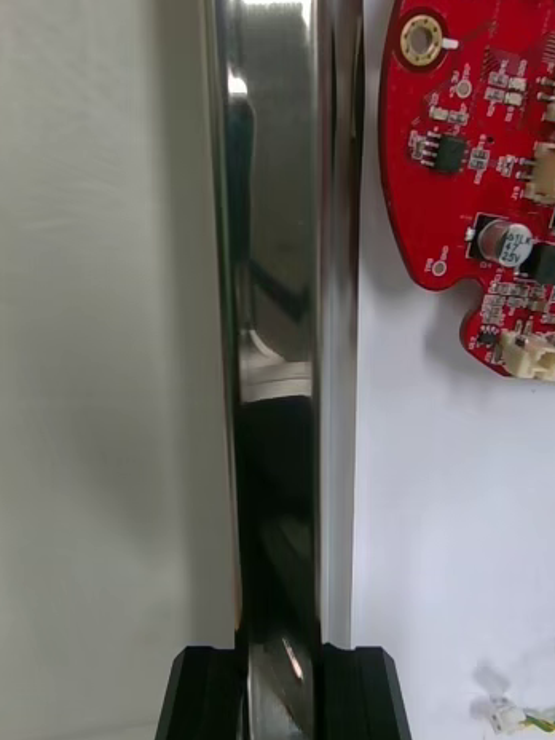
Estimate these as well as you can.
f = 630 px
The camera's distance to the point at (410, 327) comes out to 0.121 m.
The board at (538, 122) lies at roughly 0.106 m from the camera.
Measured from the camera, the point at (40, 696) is 0.124 m away.
